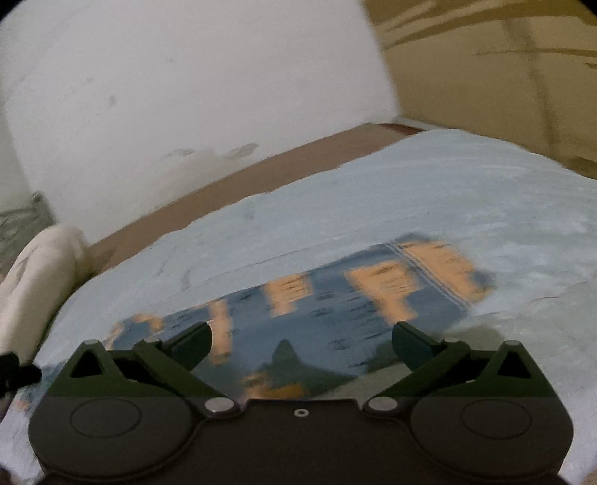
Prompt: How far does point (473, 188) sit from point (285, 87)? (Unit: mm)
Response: Approx. 1156mm

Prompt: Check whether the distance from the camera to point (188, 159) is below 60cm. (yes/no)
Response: No

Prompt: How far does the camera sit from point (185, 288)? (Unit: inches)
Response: Approx. 15.7in

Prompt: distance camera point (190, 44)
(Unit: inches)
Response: Approx. 39.1in

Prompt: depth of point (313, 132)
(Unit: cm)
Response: Approx. 128.9cm

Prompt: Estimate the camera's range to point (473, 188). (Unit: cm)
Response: Approx. 32.1cm

